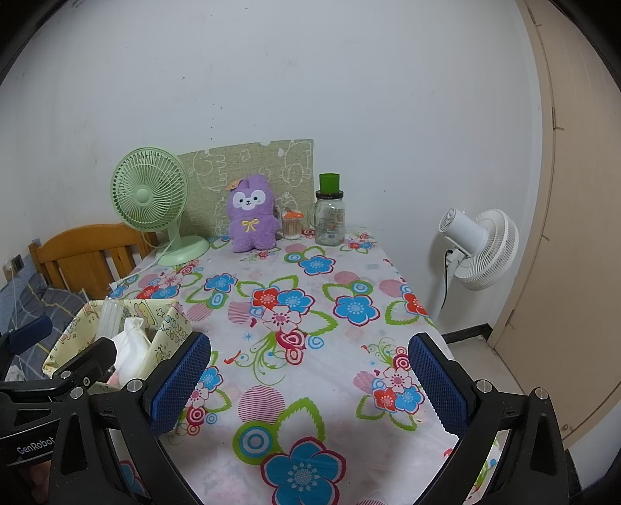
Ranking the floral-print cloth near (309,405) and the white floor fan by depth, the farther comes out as the white floor fan.
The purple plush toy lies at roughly 610 millimetres from the camera.
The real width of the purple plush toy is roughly 125 millimetres.
